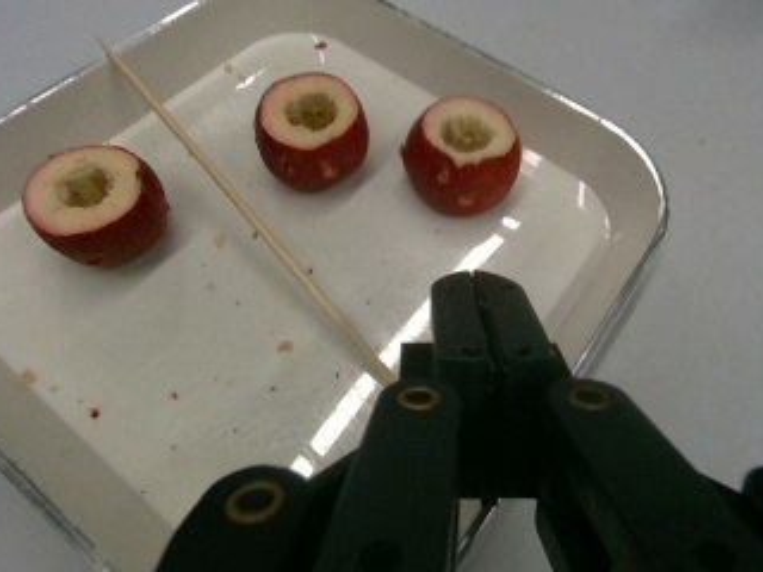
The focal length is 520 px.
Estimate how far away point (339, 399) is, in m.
0.117
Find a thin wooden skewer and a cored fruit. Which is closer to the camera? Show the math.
Thin wooden skewer: at (377, 368), depth ≈ 12.1 cm
Cored fruit: at (311, 113), depth ≈ 14.1 cm
Depths: 12.1 < 14.1
Answer: thin wooden skewer
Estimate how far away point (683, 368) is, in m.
0.129
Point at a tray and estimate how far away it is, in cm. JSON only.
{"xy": [151, 375], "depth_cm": 11.8}
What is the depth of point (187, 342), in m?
0.122
